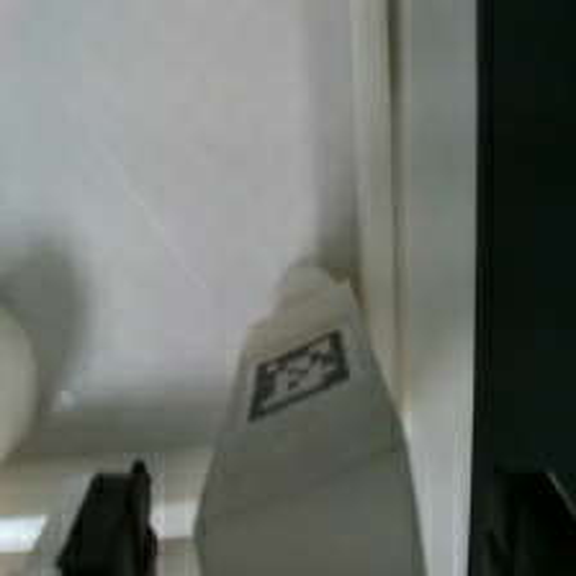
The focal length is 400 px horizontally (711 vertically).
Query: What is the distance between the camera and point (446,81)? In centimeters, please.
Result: Around 10.9 centimeters
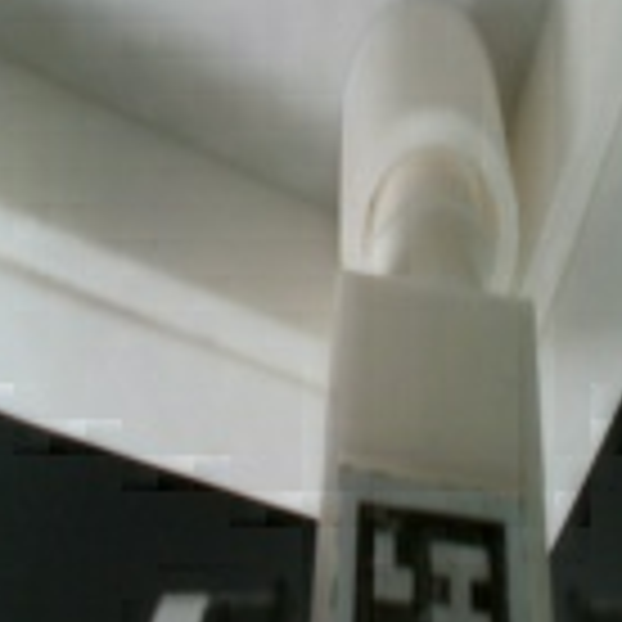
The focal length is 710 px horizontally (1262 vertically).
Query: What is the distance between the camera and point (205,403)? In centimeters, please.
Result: Around 13.9 centimeters
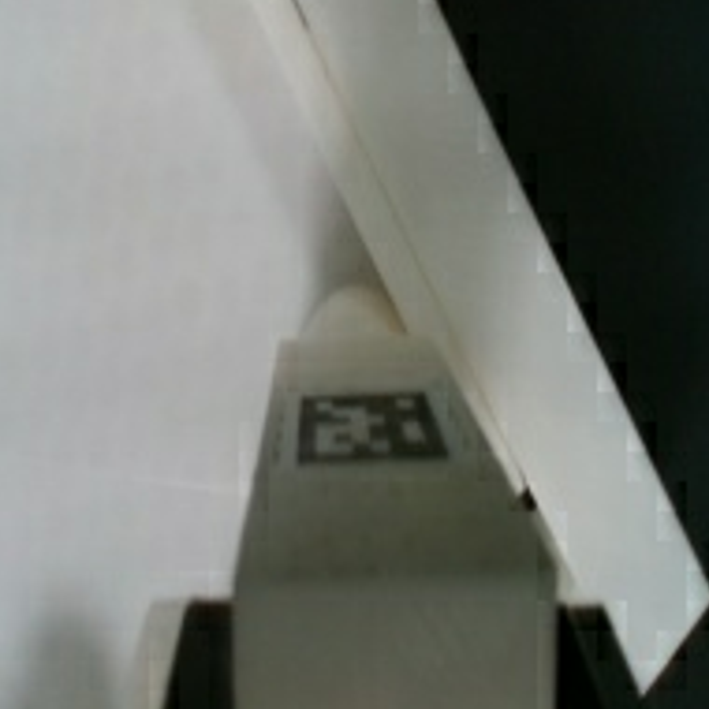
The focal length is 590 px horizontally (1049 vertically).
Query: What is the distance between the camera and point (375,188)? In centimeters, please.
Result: Around 11.4 centimeters
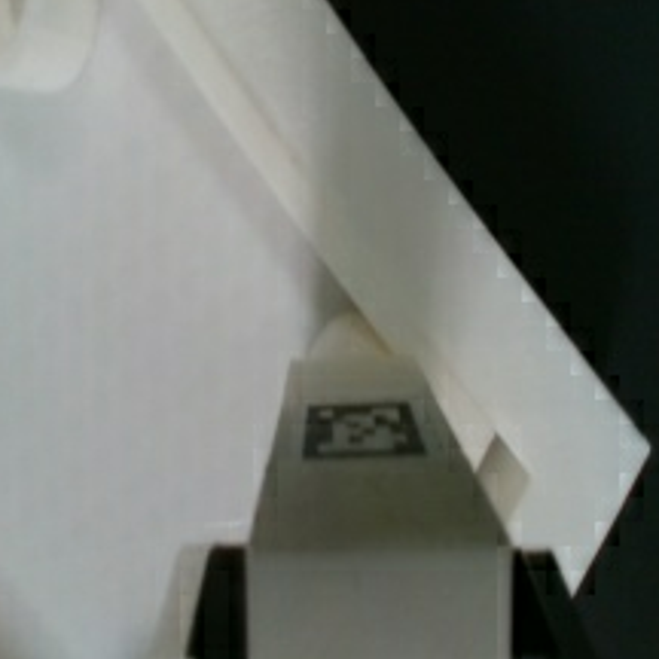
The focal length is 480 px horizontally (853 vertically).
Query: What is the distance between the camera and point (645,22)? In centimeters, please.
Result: Around 12.4 centimeters
